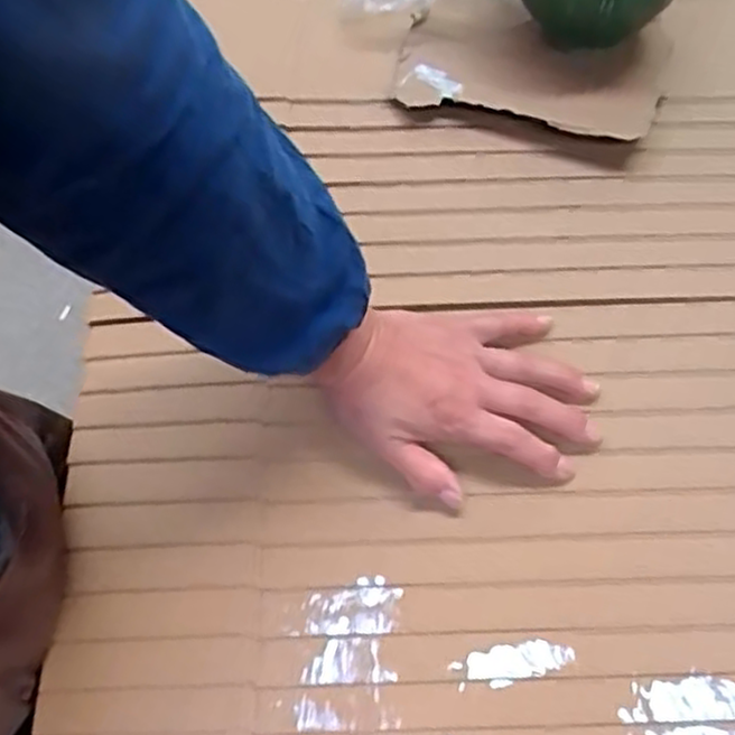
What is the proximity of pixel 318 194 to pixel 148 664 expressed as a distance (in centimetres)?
29.1

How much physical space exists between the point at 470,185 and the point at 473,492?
0.739 feet

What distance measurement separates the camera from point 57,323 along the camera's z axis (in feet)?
2.046

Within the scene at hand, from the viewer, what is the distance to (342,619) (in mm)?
472

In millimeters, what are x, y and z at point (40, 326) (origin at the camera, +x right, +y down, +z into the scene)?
(-247, -31, 626)

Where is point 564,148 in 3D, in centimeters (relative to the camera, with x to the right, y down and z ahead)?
(14.4, -16.0, 58.1)

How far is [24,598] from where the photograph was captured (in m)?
0.440

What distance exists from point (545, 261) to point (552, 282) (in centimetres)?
1.7

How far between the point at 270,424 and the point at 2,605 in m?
0.180

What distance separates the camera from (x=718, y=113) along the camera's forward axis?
586 millimetres

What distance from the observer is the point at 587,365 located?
0.510m

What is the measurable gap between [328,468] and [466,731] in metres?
0.170

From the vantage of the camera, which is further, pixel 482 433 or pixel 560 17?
pixel 560 17

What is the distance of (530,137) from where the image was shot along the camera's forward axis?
586 mm

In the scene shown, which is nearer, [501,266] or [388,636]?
[388,636]

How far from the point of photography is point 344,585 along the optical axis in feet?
1.573

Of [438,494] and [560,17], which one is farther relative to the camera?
[560,17]

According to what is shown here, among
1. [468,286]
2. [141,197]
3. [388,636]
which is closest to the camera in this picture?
[141,197]

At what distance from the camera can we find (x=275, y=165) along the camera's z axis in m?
0.378

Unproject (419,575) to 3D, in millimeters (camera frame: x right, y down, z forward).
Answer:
(31, 123, 476)

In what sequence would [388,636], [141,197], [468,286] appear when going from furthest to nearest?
1. [468,286]
2. [388,636]
3. [141,197]

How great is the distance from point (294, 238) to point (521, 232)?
21.9 centimetres

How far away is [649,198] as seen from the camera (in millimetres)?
558
